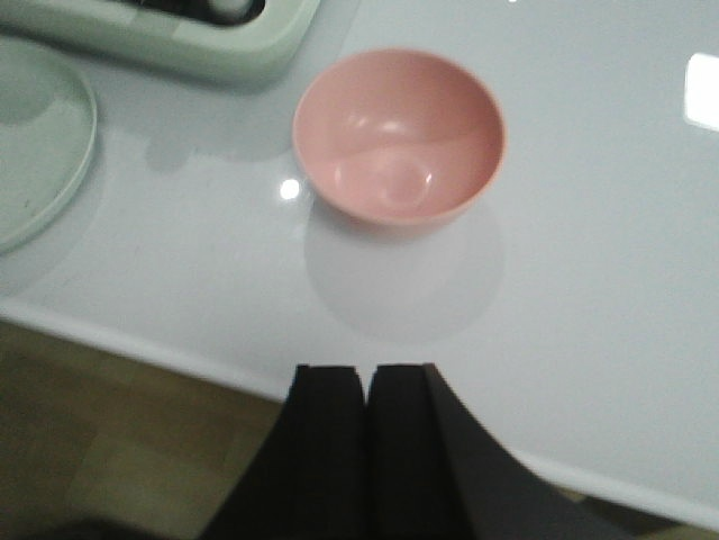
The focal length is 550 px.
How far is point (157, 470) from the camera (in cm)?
103.4
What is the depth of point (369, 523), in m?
0.076
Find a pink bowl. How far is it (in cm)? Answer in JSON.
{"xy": [398, 132], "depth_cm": 39.8}
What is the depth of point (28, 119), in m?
0.403
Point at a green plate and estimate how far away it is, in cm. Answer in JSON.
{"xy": [48, 107], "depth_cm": 40.8}
